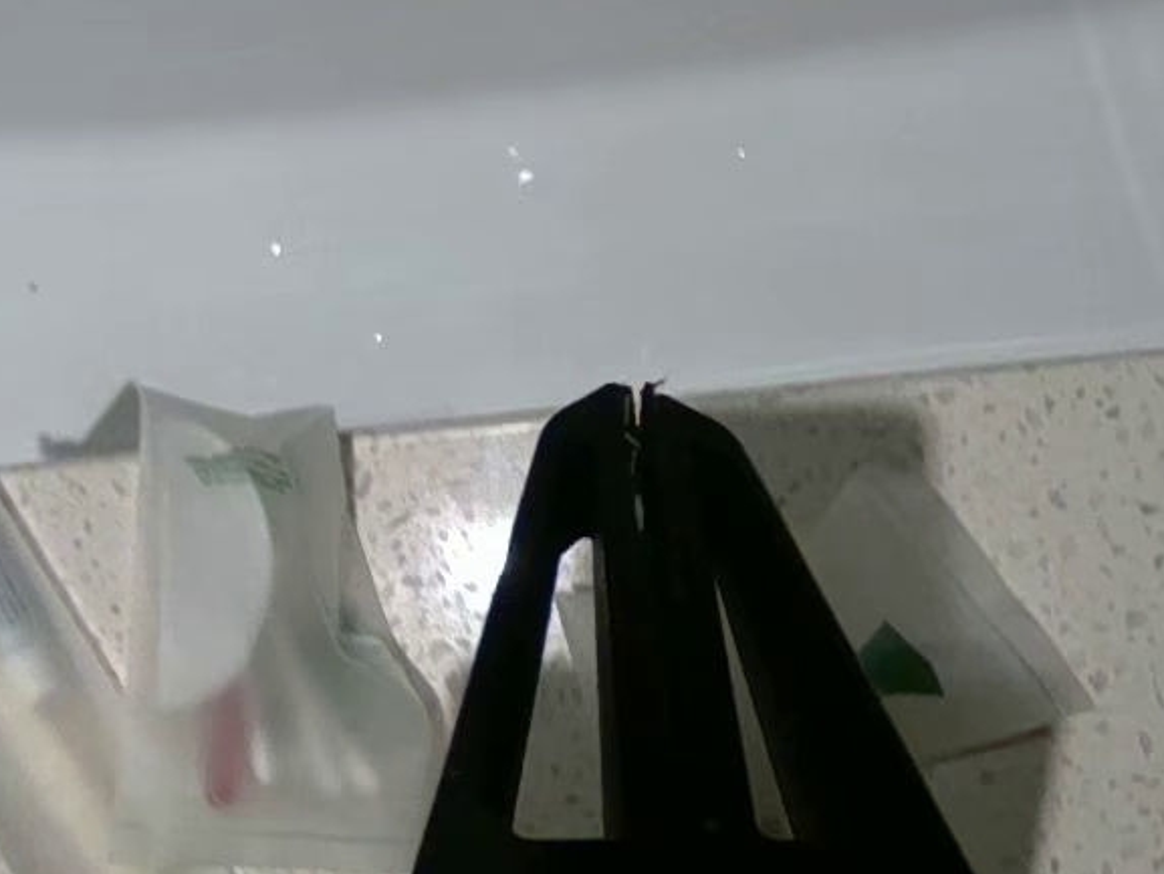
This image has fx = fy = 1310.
To grasp the small pouch, the gripper must open about two inches.
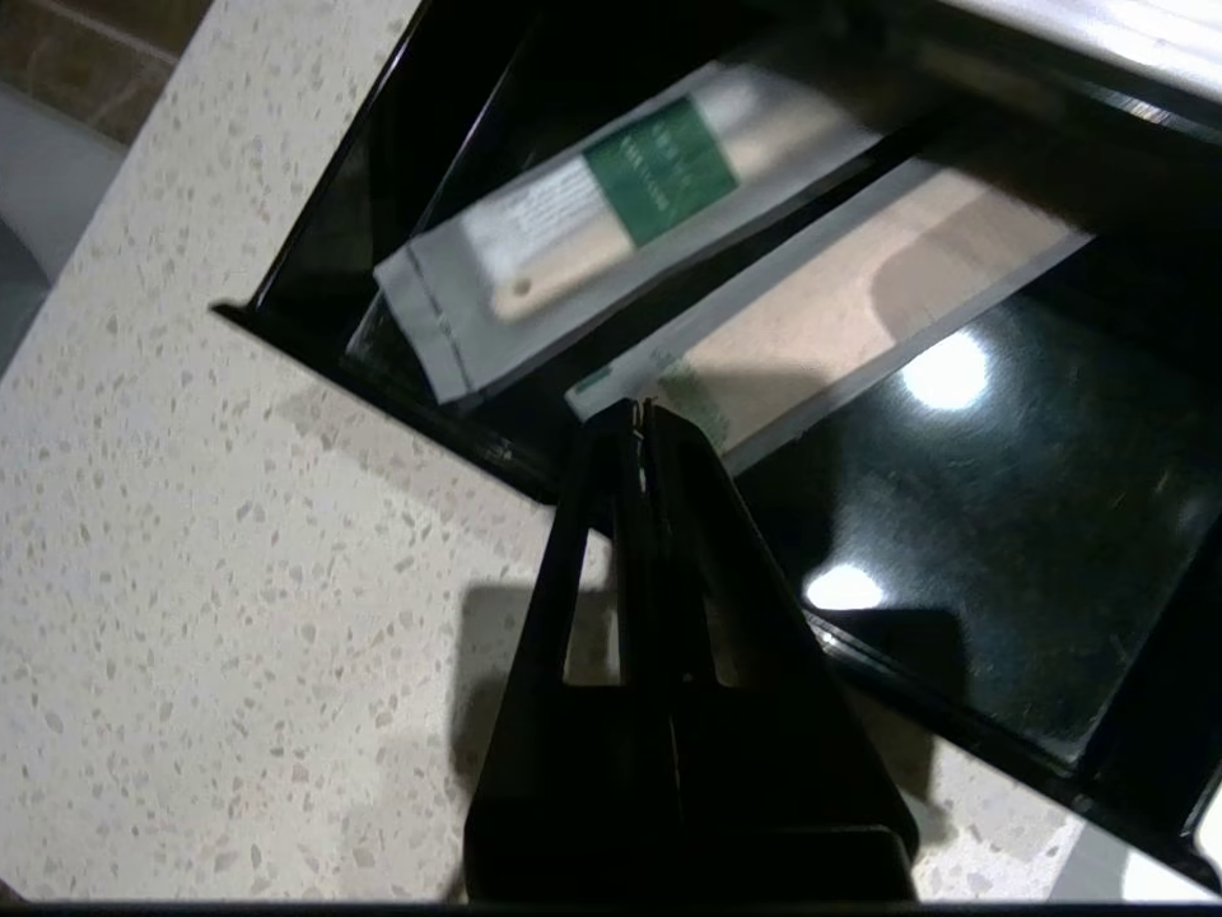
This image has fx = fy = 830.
To grasp the green label, the gripper must open about one inch.
